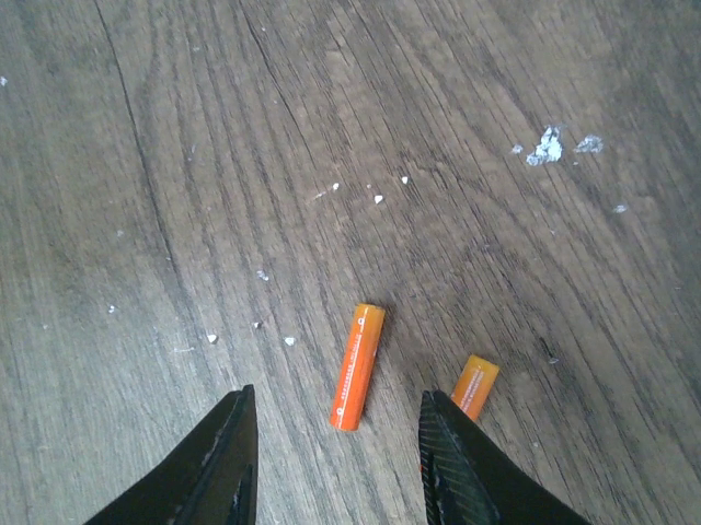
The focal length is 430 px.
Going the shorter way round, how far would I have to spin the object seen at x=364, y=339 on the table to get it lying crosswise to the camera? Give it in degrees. 77
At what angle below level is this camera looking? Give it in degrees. 81
